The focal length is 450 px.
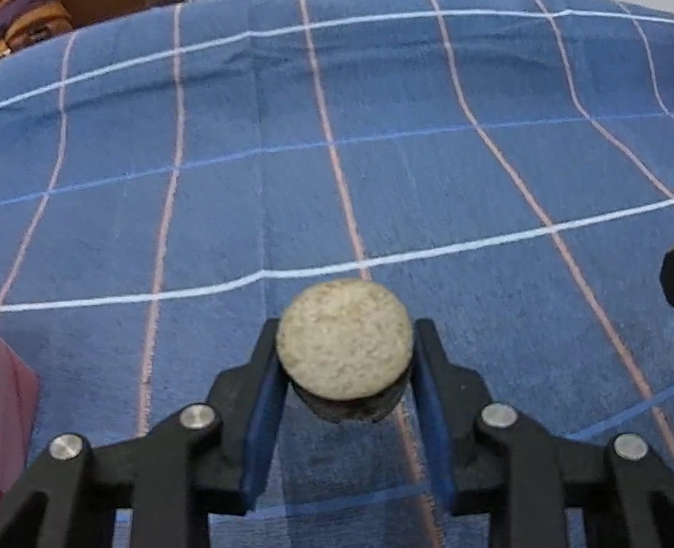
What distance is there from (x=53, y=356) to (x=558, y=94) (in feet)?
1.08

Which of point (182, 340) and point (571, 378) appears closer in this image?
point (571, 378)

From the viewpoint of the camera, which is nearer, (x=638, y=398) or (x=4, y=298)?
(x=638, y=398)

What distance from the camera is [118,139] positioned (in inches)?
9.66

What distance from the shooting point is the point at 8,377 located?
0.13 metres

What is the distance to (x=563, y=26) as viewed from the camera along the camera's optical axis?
252mm

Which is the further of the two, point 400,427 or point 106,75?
point 106,75

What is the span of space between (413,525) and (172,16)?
316mm

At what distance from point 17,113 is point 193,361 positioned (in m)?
0.25

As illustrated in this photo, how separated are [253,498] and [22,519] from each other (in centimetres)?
4.3

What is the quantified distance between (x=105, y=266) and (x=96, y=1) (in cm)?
415.9

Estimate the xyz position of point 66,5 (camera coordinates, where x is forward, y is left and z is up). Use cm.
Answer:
(279.7, 239.0, 222.5)

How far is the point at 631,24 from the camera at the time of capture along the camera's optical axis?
0.25m

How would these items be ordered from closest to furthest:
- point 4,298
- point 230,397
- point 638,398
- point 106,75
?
1. point 230,397
2. point 638,398
3. point 4,298
4. point 106,75

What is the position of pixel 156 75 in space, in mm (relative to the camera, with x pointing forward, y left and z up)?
(248, 117, 124)

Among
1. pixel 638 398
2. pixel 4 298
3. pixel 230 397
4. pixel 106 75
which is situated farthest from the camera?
pixel 106 75

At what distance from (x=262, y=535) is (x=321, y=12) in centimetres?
28.2

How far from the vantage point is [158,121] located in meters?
0.25

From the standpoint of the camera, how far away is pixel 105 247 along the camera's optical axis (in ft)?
0.64

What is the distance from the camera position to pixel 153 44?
9.79 inches

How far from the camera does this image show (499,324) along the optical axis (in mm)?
159

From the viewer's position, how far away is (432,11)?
250 millimetres

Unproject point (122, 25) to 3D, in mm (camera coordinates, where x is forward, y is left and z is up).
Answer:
(252, 155, 170)
